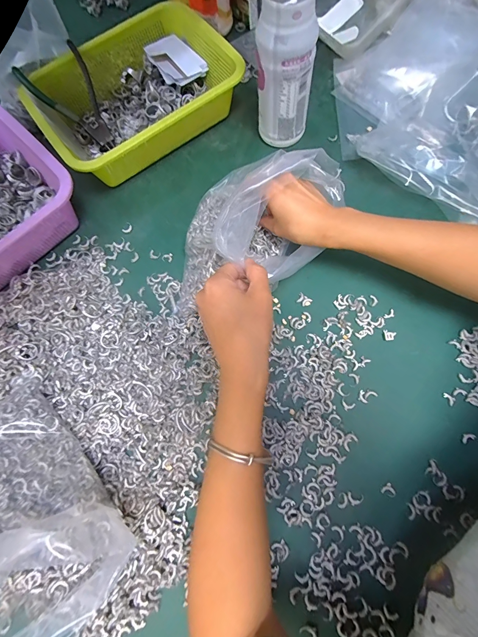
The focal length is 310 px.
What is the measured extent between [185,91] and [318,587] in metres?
0.645

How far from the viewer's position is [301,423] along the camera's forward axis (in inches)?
13.44

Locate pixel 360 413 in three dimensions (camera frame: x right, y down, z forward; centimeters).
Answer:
(13.4, 10.5, 34.2)

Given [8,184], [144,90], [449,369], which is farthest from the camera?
[144,90]

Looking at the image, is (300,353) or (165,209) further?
(165,209)

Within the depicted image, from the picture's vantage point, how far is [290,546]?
310 mm

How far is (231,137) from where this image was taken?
475 millimetres

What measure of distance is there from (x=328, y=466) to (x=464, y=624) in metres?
0.159

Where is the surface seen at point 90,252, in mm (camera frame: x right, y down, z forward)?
(-199, -88, 426)

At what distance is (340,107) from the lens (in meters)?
0.473

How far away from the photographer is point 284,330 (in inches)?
14.81

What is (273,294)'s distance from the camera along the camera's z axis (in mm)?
391

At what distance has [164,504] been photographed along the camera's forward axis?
1.073ft

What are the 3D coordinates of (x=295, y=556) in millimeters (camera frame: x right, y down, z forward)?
(56, 237, 307)

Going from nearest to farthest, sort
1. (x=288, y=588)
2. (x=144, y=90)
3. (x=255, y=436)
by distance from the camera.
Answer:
(x=255, y=436) < (x=288, y=588) < (x=144, y=90)

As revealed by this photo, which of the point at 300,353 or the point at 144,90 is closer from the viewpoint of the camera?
the point at 300,353

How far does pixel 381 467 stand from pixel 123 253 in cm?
40.4

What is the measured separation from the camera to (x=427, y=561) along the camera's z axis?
0.294 meters

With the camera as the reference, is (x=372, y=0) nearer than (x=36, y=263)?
No

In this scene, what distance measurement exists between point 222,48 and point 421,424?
53.9cm

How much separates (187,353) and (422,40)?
54.2 cm

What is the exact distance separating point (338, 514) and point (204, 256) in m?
0.314

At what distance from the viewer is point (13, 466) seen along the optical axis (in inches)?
12.01
